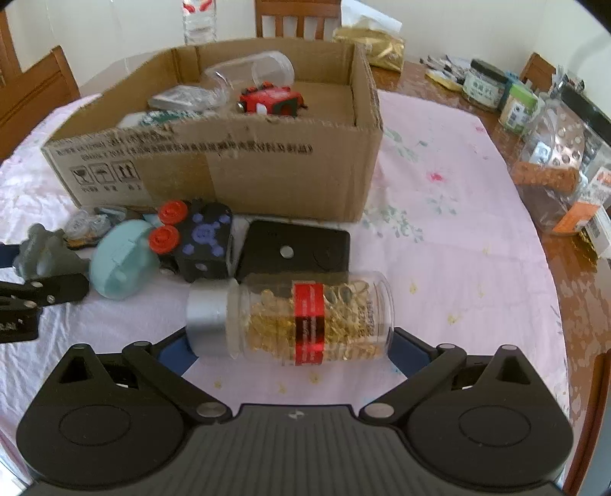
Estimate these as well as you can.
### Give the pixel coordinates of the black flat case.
(293, 252)

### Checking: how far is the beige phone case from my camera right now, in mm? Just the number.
no beige phone case visible

